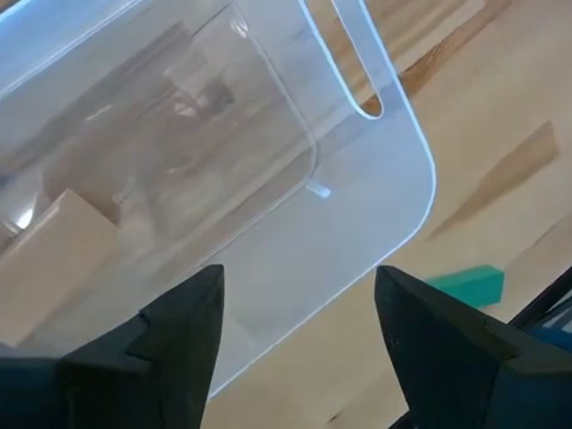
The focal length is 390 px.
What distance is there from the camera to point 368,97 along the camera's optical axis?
219 mm

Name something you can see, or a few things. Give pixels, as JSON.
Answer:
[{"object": "clear bin", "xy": [399, 215]}]

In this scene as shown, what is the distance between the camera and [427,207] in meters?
0.149

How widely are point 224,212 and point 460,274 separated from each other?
181 millimetres

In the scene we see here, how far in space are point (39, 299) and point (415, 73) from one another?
22.3 cm

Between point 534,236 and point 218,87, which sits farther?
point 534,236

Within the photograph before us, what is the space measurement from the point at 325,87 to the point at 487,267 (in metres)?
0.187

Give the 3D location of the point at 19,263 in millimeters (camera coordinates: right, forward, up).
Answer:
(-107, 149, -20)

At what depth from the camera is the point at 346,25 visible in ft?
0.664

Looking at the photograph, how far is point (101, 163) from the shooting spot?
18.0 cm

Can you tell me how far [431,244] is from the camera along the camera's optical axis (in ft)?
0.881

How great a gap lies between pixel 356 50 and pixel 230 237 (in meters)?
0.122

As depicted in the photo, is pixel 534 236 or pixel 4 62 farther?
pixel 534 236

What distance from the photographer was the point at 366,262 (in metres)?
0.150

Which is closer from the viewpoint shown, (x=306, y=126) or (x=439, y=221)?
(x=306, y=126)

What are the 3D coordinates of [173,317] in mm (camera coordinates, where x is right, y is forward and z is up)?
(-21, 72, -20)

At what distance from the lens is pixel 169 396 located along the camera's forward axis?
0.063 m

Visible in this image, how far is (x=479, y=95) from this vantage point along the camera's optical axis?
0.246 metres
